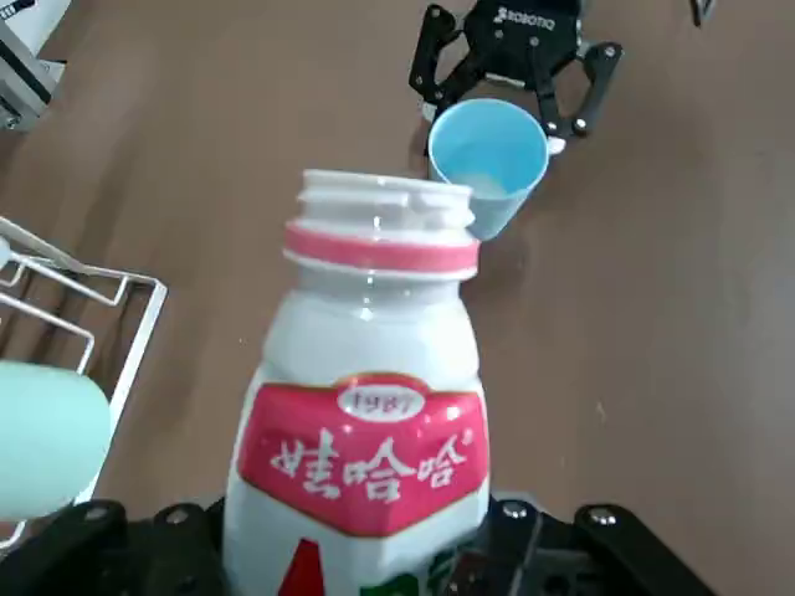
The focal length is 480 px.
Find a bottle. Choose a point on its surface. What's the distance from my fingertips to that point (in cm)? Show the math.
Where the fingertips would meet: at (374, 461), depth ~ 15.6 cm
Bottle: at (357, 489), depth ~ 8.5 cm
Ahead = object depth - fingertip depth = 8.5 - 15.6 = -7.1 cm
Right of the fingertips ~ 0.1 cm
Down from the fingertips ~ -1.8 cm
Straight-line distance = sqrt(ahead**2 + right**2 + down**2) = sqrt((-7.1)**2 + 0.1**2 + (-1.8)**2) = 7.3 cm
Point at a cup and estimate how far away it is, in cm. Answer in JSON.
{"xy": [487, 145], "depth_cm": 35.2}
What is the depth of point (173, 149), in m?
0.401
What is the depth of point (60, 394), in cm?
22.5
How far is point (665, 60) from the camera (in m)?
0.439
